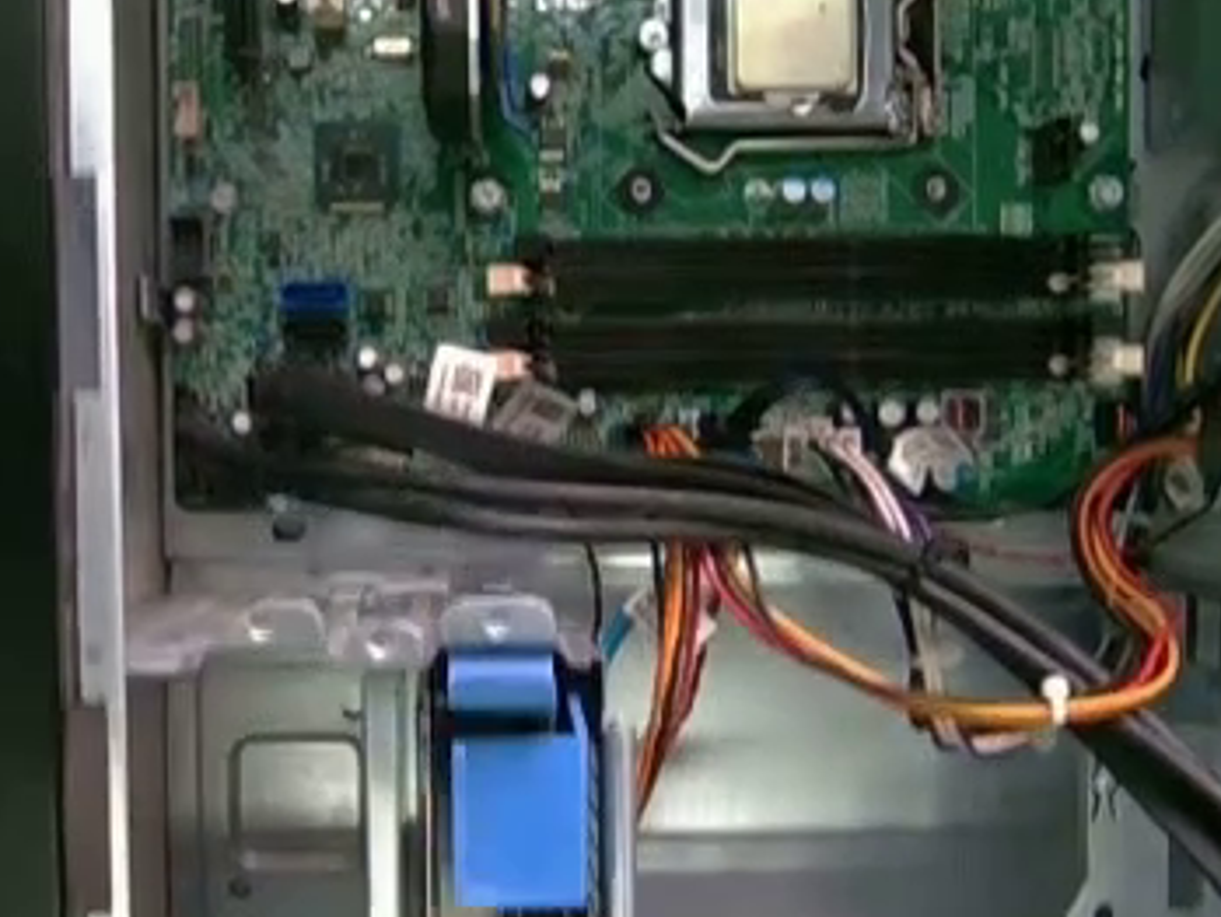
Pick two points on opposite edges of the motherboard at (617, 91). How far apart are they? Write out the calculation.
Physical size ~ 24.5 cm
Opposite edges: (166, 91), (1131, 91)
Size in the image = 1131 - 166 = 965 px
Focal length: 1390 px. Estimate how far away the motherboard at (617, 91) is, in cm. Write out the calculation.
Distance = focal length * physical size / size in the image = 1390 * 24.5 / 965 = 35.3 cm
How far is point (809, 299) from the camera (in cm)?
34.5
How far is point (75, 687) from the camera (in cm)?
20.1
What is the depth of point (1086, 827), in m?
0.311
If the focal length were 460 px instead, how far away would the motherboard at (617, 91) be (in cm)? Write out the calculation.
Distance = focal length * physical size / size in the image = 460 * 24.5 / 965 = 11.7 cm
